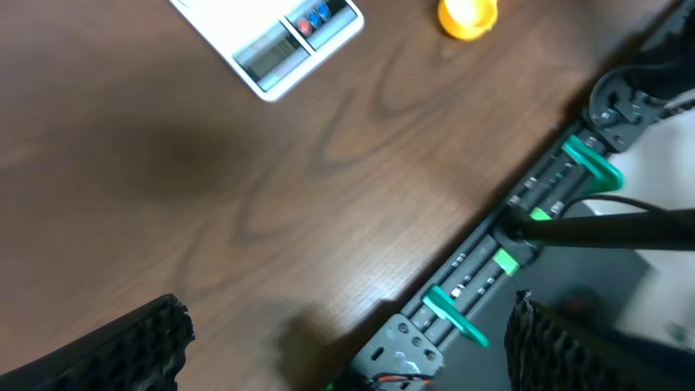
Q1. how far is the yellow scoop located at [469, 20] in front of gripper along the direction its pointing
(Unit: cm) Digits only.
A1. 38.8

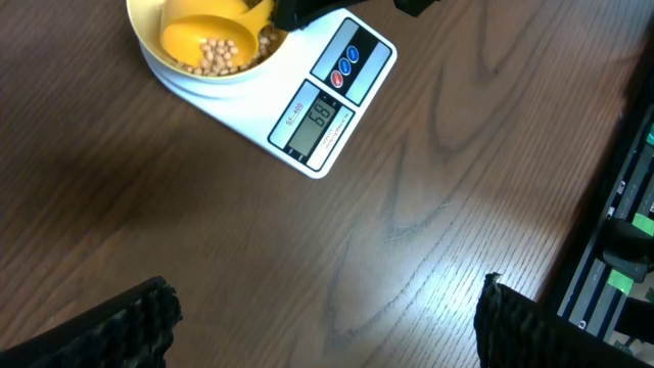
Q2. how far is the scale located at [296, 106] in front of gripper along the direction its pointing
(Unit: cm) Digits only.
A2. 22.8

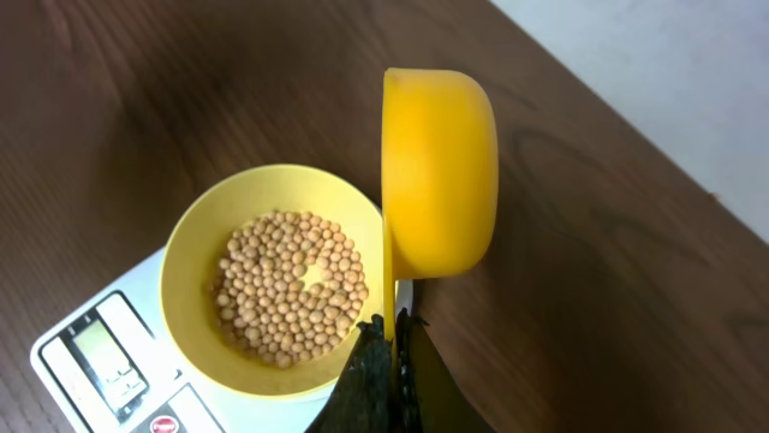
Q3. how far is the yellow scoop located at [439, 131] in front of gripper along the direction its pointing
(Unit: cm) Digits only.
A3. 2.2

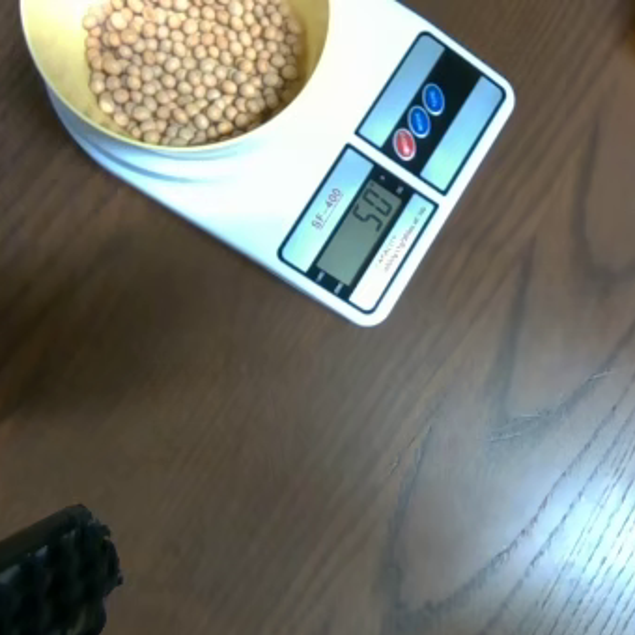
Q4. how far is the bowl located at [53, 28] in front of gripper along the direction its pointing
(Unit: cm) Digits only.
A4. 19.6

